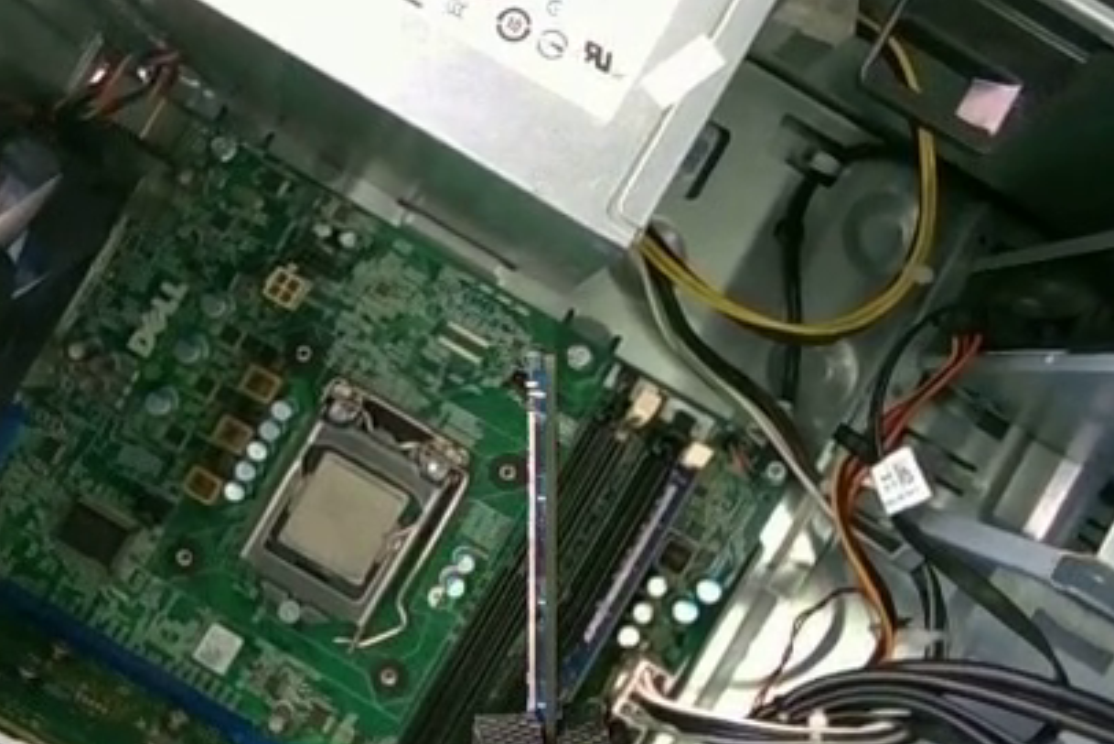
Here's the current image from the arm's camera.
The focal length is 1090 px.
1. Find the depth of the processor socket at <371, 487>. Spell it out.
thirty-four centimetres
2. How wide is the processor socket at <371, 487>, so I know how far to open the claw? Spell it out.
five centimetres
